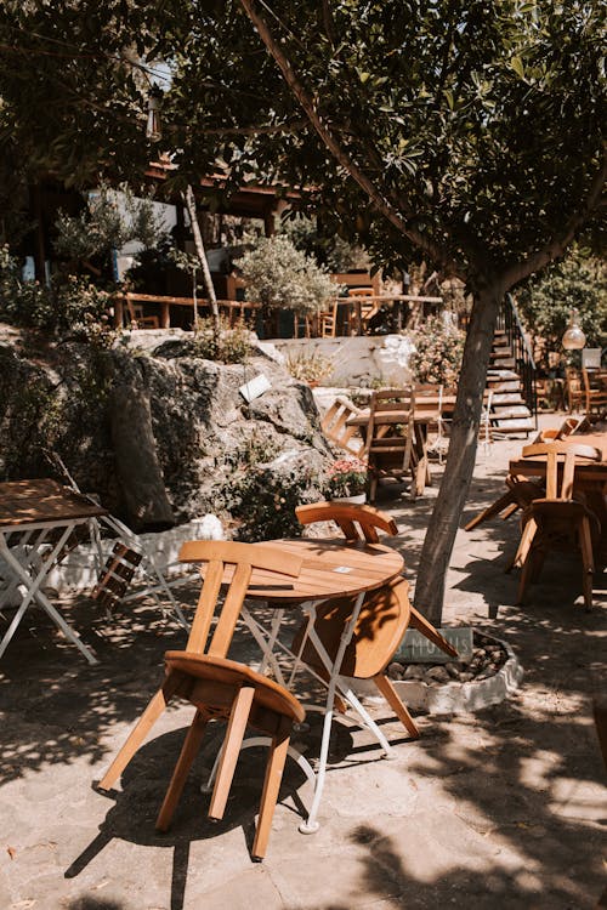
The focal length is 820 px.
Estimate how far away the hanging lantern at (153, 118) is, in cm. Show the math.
Edges: (153, 90), (153, 139)
Actual span ≈ 31.1 cm
Apparent span = 139 - 90 = 49 px
Depth = focal length × actual span / apparent span = 820 × 31.1 / 49 = 520.4 cm
